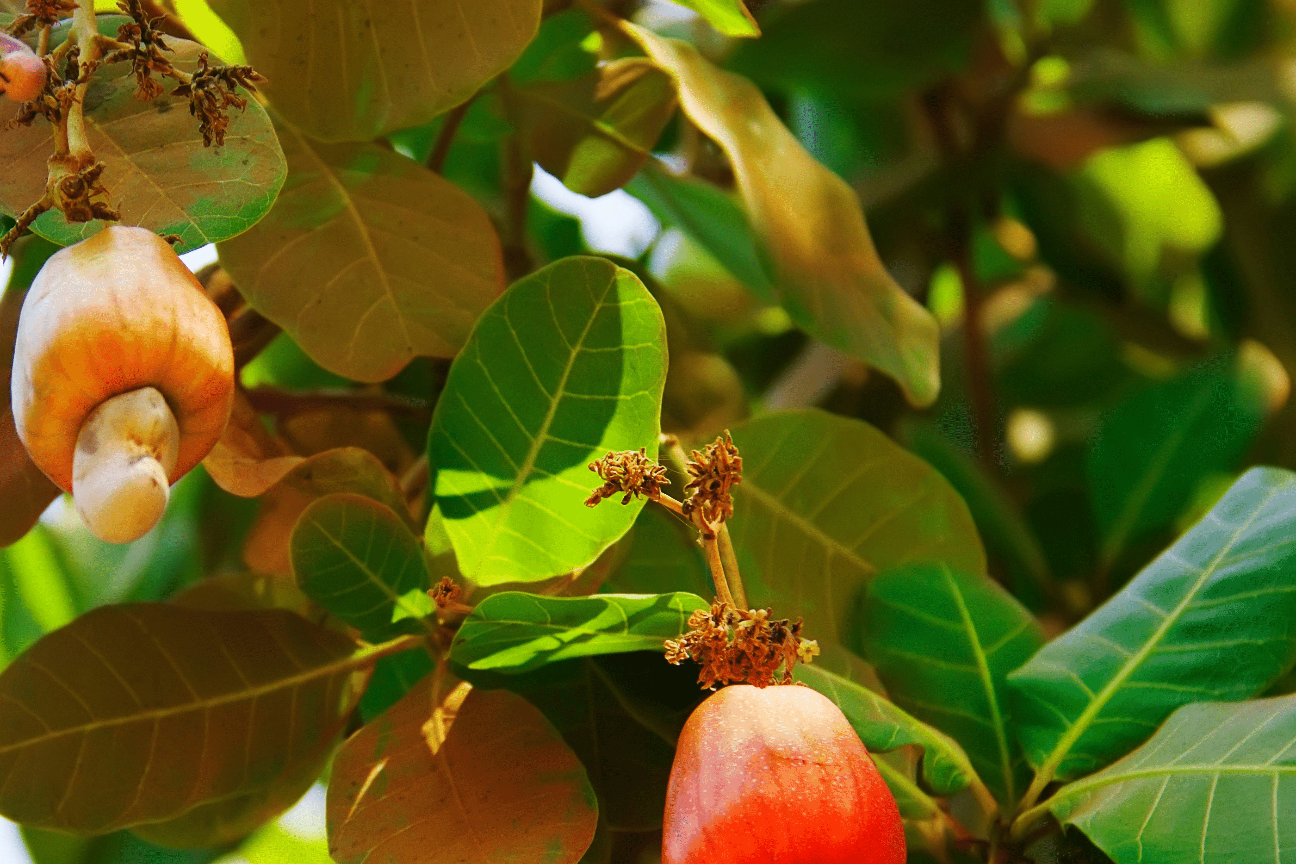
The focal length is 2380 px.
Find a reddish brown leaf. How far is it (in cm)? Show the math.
Pixel: (458, 804)
Edge pixels: (327, 823), (590, 787)
Apparent size = sqrt((590 - 327)**2 + (823 - 787)**2) = 265 px
True size ~ 7.3 cm
Distance from the camera = focal length * true size / apparent size = 2380 * 7.3 / 265 = 65.6 cm
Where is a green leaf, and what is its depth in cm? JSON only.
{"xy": [153, 716], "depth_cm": 70.3}
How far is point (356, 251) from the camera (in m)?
0.721
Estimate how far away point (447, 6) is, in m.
0.693
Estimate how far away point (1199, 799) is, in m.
0.641
